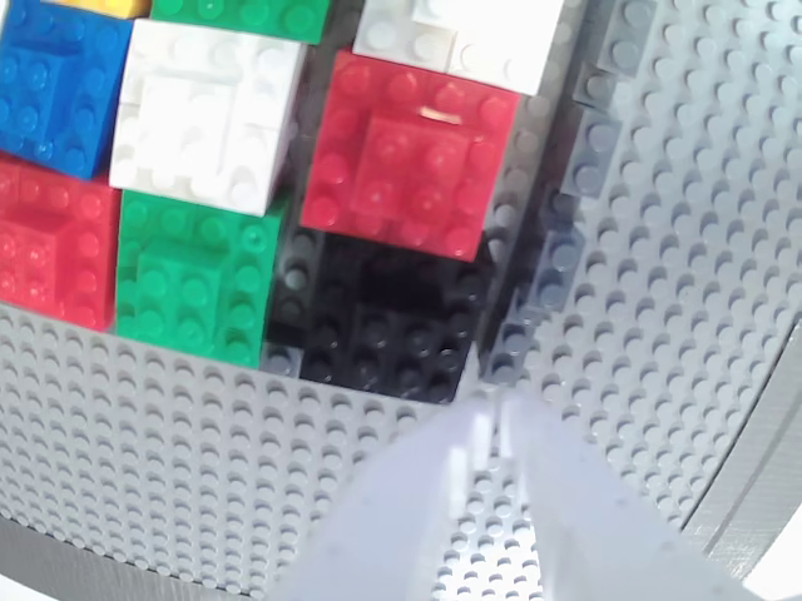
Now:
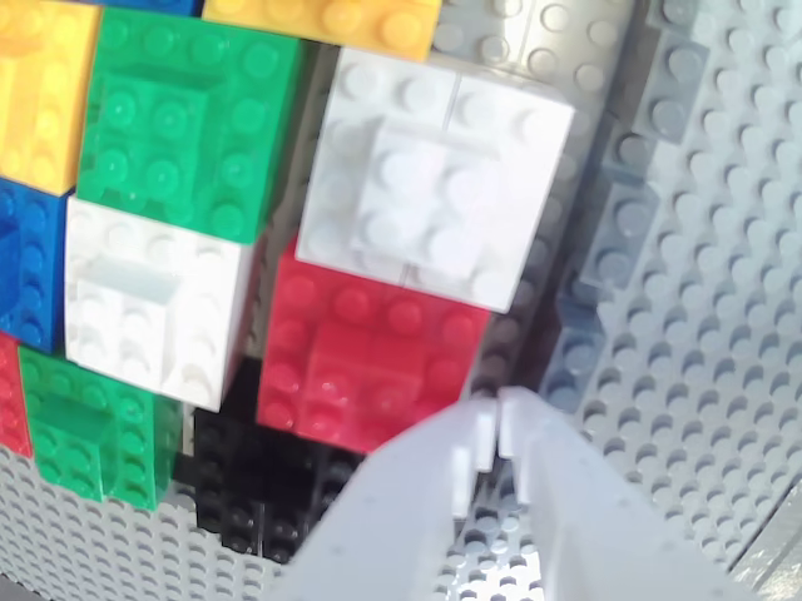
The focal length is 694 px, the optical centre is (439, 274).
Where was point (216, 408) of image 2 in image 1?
[263, 211]
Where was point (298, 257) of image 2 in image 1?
[352, 53]
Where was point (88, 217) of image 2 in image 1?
[153, 34]
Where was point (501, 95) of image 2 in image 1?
out of view
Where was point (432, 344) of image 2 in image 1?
[467, 129]
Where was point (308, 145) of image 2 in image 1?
out of view
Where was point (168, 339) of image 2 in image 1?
[226, 134]
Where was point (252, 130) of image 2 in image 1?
out of view
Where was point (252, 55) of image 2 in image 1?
out of view
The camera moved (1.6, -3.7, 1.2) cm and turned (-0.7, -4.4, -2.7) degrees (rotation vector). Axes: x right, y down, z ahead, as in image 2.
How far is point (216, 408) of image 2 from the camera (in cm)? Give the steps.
Same point in image 1: (263, 211)
Lens distortion: too large to triangulate
Depth by eye ≈ 11.1 cm
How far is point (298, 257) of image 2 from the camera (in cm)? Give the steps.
Same point in image 1: (352, 53)
Lens distortion: too large to triangulate
Depth by eye ≈ 9.9 cm
